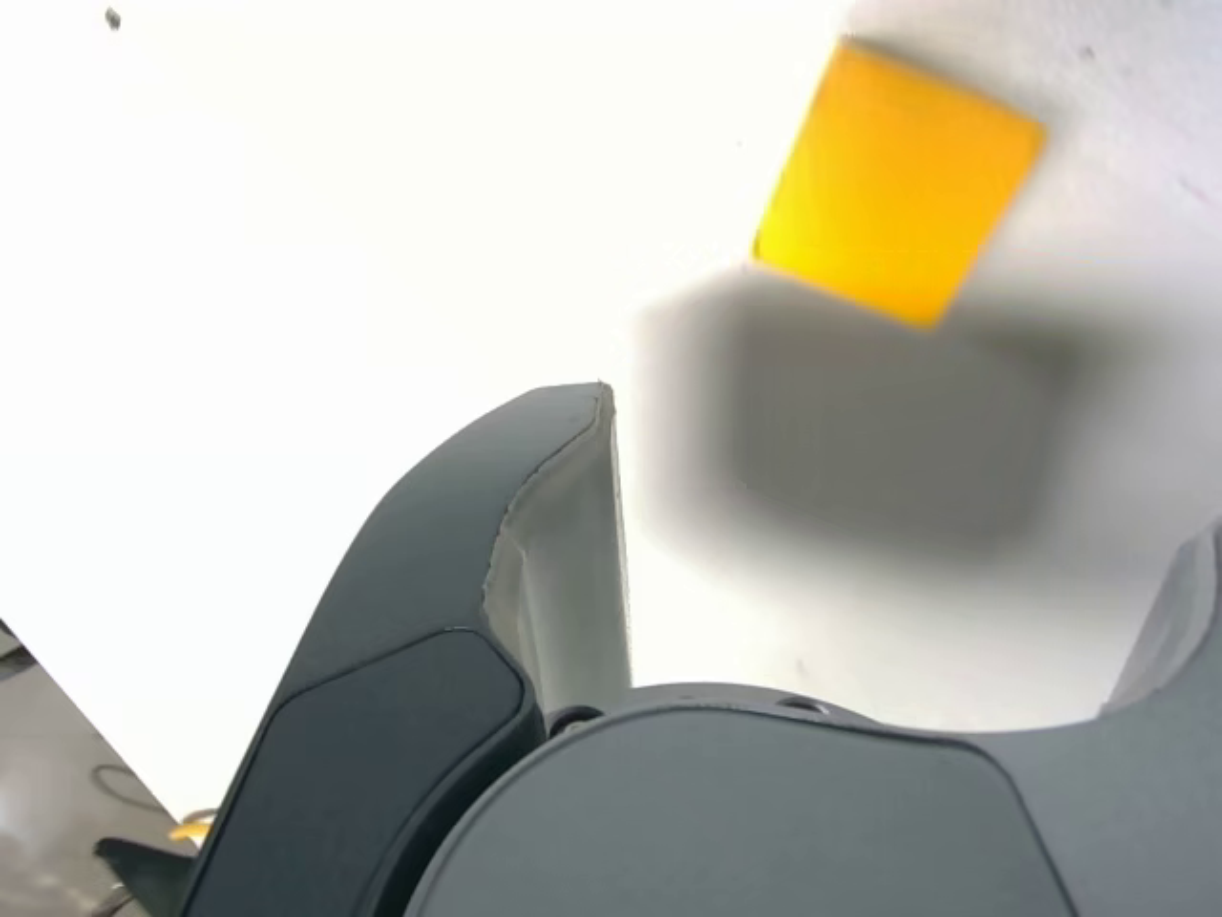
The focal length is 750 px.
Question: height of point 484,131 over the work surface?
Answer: 0.0 cm

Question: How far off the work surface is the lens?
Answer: 18.8 cm

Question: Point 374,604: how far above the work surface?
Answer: 13.9 cm

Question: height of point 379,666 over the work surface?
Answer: 14.6 cm

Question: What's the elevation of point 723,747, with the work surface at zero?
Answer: 15.0 cm

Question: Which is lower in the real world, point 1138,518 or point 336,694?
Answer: Point 1138,518

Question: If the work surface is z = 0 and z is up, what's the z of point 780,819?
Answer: 15.5 cm

